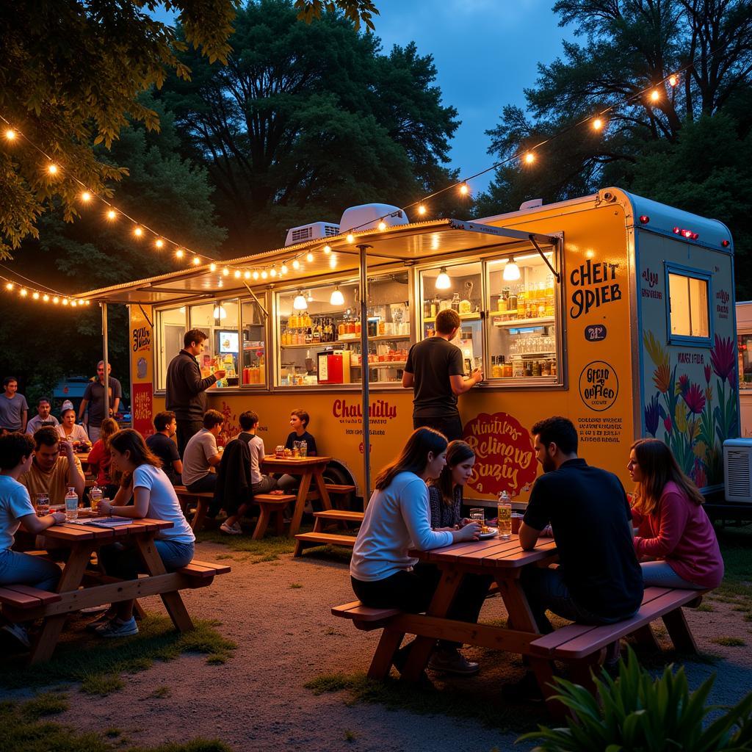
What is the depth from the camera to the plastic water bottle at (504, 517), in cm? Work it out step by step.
Edge pixels: (504, 491), (504, 538)
True size parallel to the image plane: about 25.6 cm
Size in pixels = 538 - 491 = 47 px
Focal length: about 850 px
Distance = focal length * true size / size in pixels = 850 * 25.6 / 47 = 463.0 cm
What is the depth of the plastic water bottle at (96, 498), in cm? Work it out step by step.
Edge pixels: (95, 483), (95, 512)
True size parallel to the image plane: about 19.6 cm
Size in pixels = 512 - 483 = 29 px
Distance = focal length * true size / size in pixels = 850 * 19.6 / 29 = 574.5 cm
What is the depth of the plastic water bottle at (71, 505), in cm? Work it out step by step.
Edge pixels: (69, 486), (69, 521)
True size parallel to the image plane: about 22.6 cm
Size in pixels = 521 - 486 = 35 px
Distance = focal length * true size / size in pixels = 850 * 22.6 / 35 = 548.9 cm
